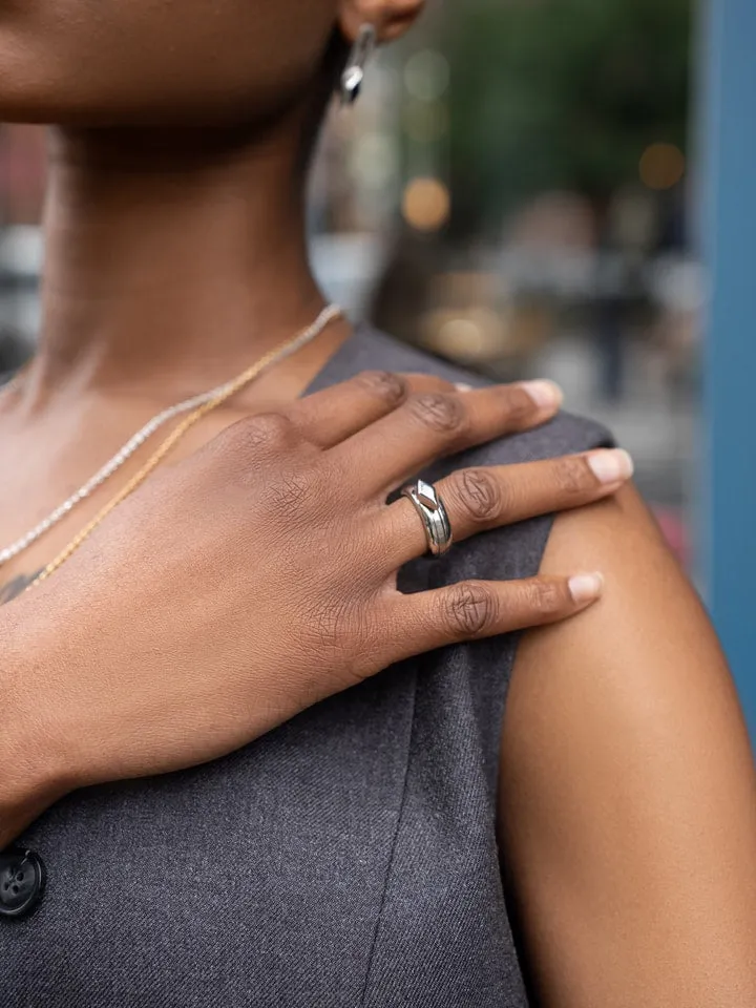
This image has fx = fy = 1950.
(1) Give me the range from the camera to the silver hoop earring @ (357, 64). Tell me briefly.
Solution: The silver hoop earring @ (357, 64) lies at roughly 59.0 centimeters from the camera.
(2) Give me the range from the camera to the silver ring @ (431, 516). Tell me briefly.
Solution: The silver ring @ (431, 516) lies at roughly 52.5 centimeters from the camera.
(3) Give me the range from the camera to the gold necklace chain @ (182, 431). Tell me briefly.
Solution: The gold necklace chain @ (182, 431) lies at roughly 59.2 centimeters from the camera.
(4) What's the span of the silver hoop earring @ (357, 64) along its longest direction? Tell me briefly.
Solution: Lengthwise, the silver hoop earring @ (357, 64) comes in at around 2.5 centimeters.
